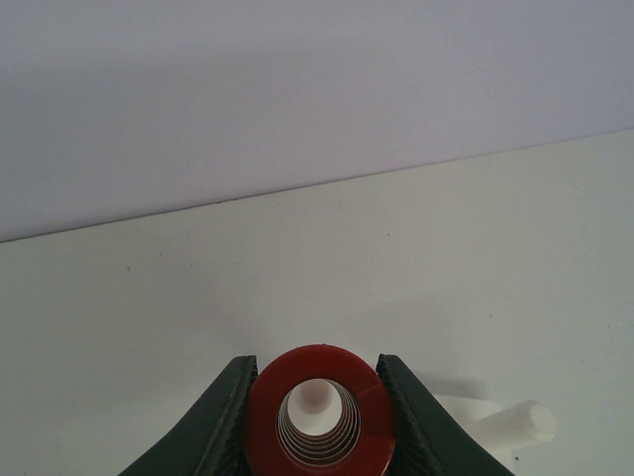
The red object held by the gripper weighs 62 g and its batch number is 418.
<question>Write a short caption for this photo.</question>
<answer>Gripper holding a red ring-shaped part</answer>
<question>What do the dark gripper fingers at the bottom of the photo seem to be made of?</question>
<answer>They seem to be made of black plastic or rubber.</answer>
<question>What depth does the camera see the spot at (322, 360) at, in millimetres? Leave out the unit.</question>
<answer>83</answer>
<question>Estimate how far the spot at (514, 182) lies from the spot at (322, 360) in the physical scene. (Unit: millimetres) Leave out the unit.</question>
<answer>267</answer>
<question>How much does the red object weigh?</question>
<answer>62 g</answer>
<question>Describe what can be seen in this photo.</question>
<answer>Two black gripper fingers hold a round, dark red object with a hole through its middle, and ridged rings and a pale rounded tip show inside the hole. Behind it is a plain pale surface with another off-white rod-like piece to the right. A slanting line separates this surface from a greyish-lilac area at the top.</answer>
